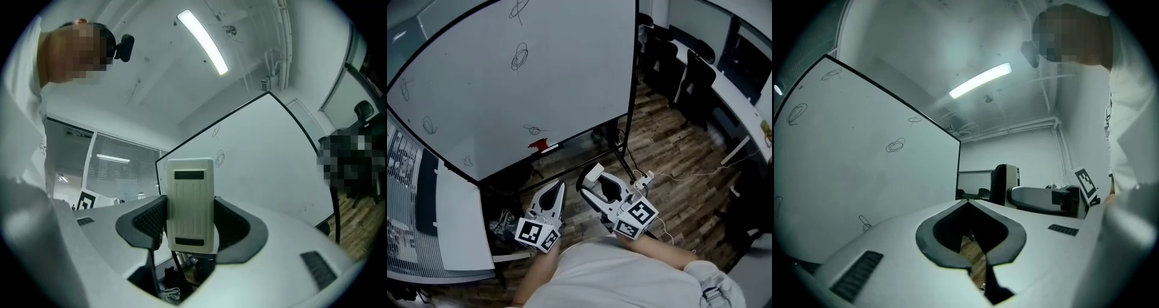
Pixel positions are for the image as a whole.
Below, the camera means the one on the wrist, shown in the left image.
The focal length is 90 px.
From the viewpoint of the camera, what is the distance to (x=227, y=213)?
67 millimetres

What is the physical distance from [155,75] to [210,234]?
2373mm

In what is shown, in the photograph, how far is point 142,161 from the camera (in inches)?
60.69

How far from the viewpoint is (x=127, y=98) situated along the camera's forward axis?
5.648ft

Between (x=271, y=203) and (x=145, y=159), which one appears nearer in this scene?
(x=271, y=203)

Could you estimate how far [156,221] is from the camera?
2.68 inches

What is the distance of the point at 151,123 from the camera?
6.893 feet

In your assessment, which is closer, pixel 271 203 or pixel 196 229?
pixel 196 229

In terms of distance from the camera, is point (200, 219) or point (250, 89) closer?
point (200, 219)

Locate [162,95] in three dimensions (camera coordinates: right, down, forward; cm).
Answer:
(-79.8, -151.4, 209.3)

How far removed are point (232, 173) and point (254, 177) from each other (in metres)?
0.12

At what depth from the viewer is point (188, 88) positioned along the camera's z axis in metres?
2.14

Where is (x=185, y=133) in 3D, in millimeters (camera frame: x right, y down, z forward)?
(-253, -643, 3013)

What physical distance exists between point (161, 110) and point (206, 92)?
4.658 ft

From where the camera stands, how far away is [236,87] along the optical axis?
2233 mm

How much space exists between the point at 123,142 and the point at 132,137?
233 millimetres

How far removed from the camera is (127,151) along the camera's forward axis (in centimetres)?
137.1
